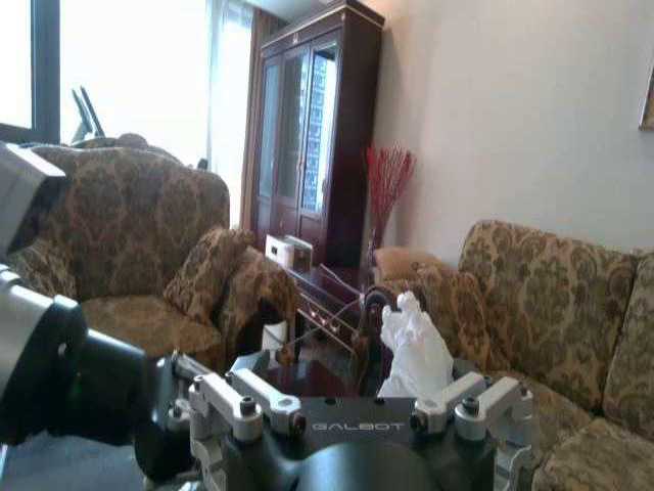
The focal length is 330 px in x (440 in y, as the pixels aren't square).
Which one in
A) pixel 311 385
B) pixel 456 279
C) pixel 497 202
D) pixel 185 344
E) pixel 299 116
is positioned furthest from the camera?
pixel 299 116

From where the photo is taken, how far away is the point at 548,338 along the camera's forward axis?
151.2 centimetres

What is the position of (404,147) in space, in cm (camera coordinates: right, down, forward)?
(59.5, -62.9, 269.6)

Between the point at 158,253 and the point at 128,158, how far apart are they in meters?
0.39

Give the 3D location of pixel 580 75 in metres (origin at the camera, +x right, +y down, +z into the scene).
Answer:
(1.319, -0.696, 1.738)

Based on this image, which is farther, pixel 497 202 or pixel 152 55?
pixel 152 55

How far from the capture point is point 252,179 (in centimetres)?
407.2

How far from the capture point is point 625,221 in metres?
1.59

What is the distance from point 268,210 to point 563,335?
2957mm

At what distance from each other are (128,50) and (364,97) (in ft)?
7.95

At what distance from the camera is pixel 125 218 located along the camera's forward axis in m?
1.67

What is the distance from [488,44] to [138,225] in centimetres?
225.1

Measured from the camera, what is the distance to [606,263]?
1424mm

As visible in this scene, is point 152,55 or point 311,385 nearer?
point 311,385

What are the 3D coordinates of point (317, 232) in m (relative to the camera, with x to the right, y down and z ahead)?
(-0.119, -0.123, 2.939)

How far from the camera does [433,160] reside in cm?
247.0

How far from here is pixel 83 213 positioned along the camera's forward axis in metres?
1.56

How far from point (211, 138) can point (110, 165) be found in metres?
2.28

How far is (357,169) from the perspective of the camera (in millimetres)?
2908

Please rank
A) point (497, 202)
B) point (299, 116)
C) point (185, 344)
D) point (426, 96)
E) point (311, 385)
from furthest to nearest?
point (299, 116) > point (426, 96) > point (497, 202) > point (185, 344) > point (311, 385)

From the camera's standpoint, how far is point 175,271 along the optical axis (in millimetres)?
1809

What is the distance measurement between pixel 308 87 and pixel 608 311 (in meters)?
2.49
